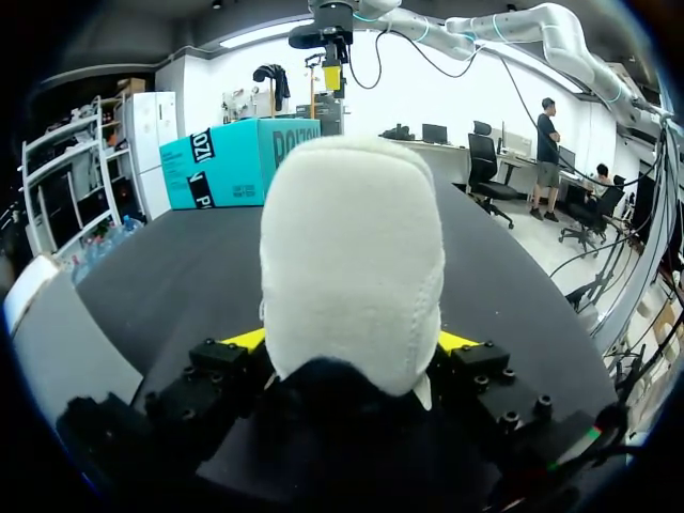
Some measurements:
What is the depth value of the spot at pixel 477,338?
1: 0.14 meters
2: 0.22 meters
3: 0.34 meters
1
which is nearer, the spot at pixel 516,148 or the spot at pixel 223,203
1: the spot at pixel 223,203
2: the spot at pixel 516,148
1
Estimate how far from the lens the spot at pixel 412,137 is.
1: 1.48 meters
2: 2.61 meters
2
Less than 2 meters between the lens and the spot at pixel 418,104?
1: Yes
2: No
2
